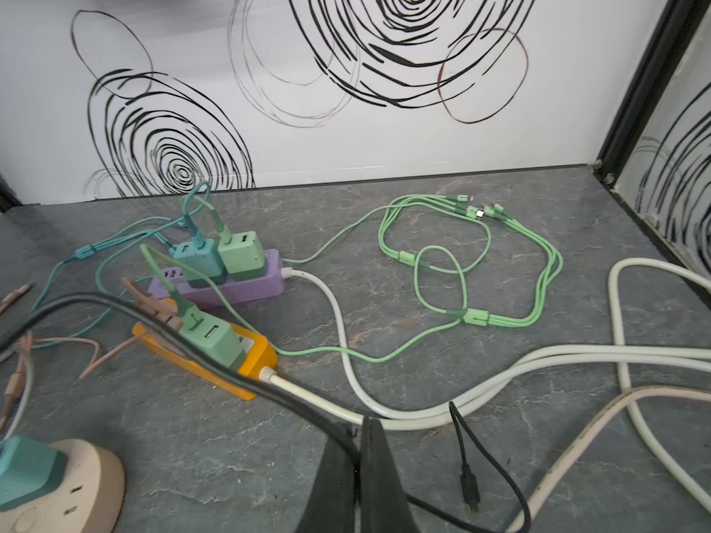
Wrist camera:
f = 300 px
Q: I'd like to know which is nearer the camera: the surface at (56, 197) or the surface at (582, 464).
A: The surface at (582, 464).
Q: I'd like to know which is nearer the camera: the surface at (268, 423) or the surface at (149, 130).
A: The surface at (268, 423).
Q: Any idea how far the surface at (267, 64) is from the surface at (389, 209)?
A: 284 millimetres.
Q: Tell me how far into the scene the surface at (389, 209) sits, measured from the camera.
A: 447 millimetres.
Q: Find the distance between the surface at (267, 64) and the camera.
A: 458 millimetres.
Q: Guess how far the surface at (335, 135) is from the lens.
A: 513 millimetres.
